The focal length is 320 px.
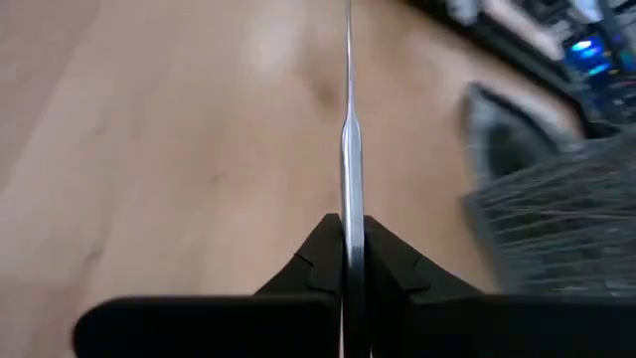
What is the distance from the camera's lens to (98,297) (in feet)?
0.50

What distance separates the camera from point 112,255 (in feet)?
0.53

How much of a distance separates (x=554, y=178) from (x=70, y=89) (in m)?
0.33

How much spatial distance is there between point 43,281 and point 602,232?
0.34m

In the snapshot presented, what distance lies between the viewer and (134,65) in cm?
20.5

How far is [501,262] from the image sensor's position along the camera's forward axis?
0.29 metres

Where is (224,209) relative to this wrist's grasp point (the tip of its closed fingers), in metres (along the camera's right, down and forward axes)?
(-0.067, 0.001, 0.089)

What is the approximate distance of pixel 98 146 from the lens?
0.18 m

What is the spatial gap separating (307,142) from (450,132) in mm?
183

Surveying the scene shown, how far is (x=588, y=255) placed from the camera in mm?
234

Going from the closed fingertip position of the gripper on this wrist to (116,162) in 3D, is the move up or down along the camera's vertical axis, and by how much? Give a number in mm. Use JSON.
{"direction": "up", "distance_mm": 27}

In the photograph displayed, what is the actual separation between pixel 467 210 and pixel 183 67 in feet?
0.89

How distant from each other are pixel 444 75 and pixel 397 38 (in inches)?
2.91

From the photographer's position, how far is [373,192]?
0.26 metres

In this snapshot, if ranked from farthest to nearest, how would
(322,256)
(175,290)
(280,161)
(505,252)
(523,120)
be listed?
(523,120)
(505,252)
(280,161)
(175,290)
(322,256)

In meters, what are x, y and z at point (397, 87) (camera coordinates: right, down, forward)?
(0.085, -0.094, 0.335)

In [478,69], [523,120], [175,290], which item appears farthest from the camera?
[478,69]

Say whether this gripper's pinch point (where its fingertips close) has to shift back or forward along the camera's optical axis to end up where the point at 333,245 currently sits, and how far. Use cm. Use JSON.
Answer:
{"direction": "back", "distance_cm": 3.0}

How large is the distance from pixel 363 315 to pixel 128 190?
0.15m

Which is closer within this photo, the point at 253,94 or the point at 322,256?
the point at 322,256

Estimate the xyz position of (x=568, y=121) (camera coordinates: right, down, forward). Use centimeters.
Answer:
(41.6, -9.1, 52.6)

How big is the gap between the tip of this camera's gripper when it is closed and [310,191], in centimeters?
12.6

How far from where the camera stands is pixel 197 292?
173 mm

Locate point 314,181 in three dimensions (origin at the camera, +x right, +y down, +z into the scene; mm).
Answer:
(-1, 3, 239)

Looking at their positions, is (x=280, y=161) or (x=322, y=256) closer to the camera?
(x=322, y=256)

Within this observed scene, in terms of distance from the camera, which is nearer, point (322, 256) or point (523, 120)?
point (322, 256)

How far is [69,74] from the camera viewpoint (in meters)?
0.18
